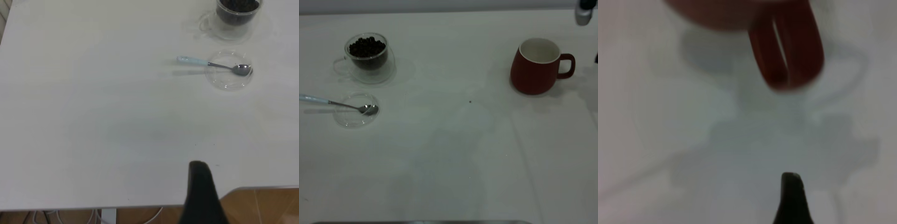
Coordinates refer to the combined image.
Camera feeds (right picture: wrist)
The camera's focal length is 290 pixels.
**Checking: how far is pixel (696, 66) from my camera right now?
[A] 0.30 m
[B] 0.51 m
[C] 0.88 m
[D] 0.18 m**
[D] 0.18 m

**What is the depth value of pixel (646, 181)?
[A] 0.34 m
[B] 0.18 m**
[B] 0.18 m

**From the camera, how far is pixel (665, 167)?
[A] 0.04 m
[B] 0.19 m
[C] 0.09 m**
[B] 0.19 m

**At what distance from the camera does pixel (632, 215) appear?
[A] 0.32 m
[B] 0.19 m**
[B] 0.19 m

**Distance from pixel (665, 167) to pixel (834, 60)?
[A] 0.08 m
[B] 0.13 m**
[B] 0.13 m

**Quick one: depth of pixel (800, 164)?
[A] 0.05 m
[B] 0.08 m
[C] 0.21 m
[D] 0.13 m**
[C] 0.21 m

